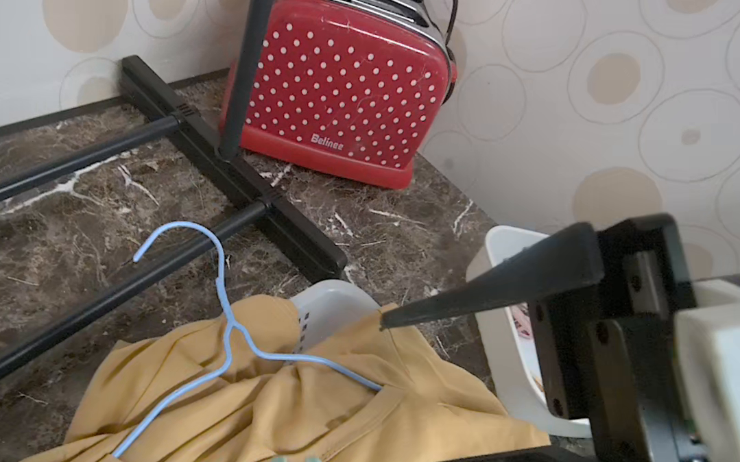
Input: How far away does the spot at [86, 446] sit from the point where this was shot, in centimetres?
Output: 21.4cm, roughly.
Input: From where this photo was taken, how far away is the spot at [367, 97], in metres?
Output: I'd estimate 0.584m.
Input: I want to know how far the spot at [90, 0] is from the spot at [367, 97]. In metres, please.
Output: Around 0.341m.
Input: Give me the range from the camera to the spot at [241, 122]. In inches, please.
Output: I'd say 20.6in.
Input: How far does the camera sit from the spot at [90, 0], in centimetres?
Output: The spot at [90, 0] sits about 52.4cm away.
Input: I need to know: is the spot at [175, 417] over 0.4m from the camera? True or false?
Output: False
